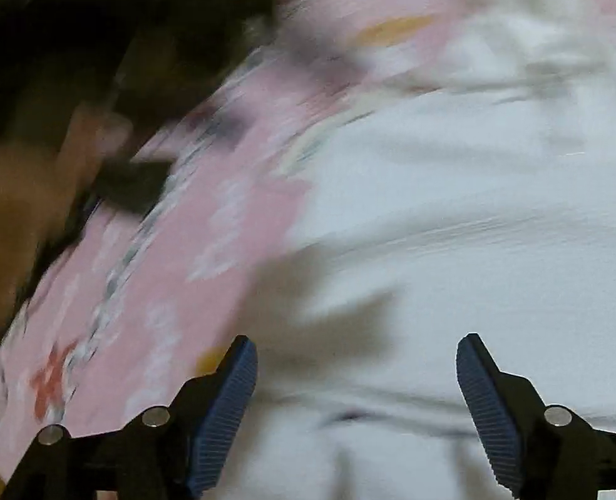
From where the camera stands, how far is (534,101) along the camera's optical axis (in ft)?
0.920

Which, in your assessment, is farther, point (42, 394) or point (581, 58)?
point (42, 394)

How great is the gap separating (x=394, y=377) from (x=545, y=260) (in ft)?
0.413

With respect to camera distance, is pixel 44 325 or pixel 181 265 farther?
pixel 44 325

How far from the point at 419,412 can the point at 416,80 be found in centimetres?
35.9

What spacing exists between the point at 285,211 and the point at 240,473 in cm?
25.5

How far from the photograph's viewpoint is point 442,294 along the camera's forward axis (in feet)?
0.815

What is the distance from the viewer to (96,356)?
43.2cm

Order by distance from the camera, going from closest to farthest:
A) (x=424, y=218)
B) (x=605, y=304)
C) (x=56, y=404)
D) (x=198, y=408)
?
(x=198, y=408) < (x=605, y=304) < (x=424, y=218) < (x=56, y=404)

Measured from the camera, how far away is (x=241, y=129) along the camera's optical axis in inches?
21.71

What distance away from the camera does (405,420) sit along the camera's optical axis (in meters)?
0.217

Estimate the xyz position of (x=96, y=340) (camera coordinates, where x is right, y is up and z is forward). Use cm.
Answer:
(-28.4, -11.9, 44.8)

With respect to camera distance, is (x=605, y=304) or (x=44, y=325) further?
(x=44, y=325)

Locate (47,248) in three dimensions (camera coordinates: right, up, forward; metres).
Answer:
(-0.531, 0.001, 0.653)

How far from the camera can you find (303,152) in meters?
0.441

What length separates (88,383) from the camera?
1.351 feet

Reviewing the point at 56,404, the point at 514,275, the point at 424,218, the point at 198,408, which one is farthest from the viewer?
the point at 56,404

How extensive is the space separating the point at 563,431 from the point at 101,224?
2.364 ft

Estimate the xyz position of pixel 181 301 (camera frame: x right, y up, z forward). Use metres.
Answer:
(-0.139, -0.056, 0.405)

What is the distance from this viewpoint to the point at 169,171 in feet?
1.966

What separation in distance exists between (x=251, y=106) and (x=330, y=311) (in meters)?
0.412

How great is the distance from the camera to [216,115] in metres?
0.629

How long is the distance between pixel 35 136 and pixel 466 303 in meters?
0.250
